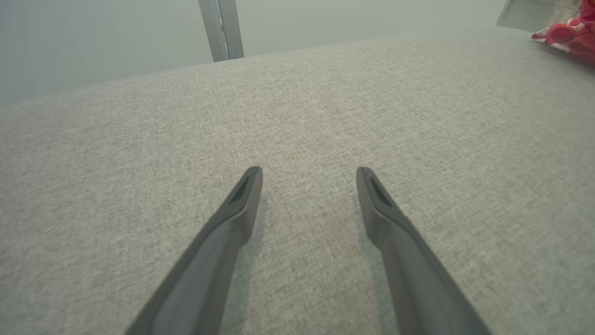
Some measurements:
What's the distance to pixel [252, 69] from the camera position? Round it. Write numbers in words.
Twenty-three centimetres
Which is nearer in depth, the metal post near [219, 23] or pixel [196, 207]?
Pixel [196, 207]
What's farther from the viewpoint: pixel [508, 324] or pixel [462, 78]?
Pixel [462, 78]
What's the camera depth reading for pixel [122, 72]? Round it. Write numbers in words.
Forty-seven centimetres
